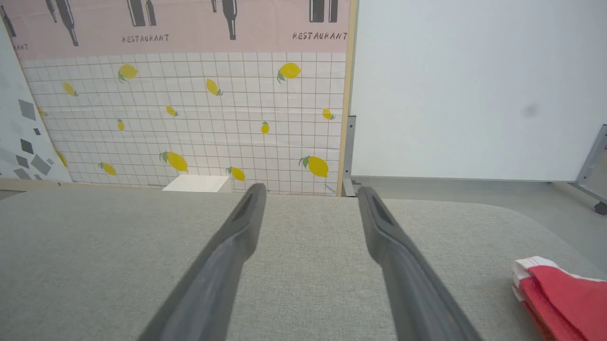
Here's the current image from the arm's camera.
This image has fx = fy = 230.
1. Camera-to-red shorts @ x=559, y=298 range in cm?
19.1
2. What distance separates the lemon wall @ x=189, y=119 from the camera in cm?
90.5
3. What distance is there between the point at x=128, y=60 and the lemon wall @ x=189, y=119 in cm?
28.7
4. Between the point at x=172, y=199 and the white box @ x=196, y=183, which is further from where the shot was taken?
white box @ x=196, y=183
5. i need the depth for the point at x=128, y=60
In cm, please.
82.7
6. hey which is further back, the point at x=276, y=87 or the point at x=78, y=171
point at x=78, y=171
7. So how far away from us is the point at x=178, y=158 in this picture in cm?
98.7
